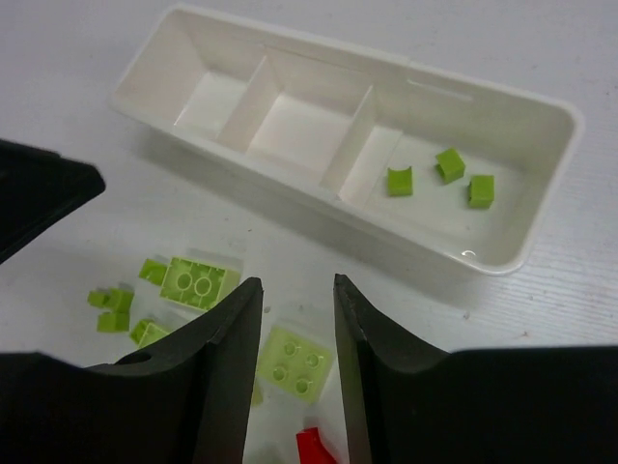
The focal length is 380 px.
Which would a vertical shutter slit moving right-to-left across the frame expose last, the square lime brick at (194, 284) or the lime green lego brick at (293, 362)?
[A] the lime green lego brick [B] the square lime brick
Answer: B
Would you agree or disagree with calling it a mistake to say the square lime brick at (194, 284) is right of the gripper from the camera's view?
[A] disagree [B] agree
Answer: B
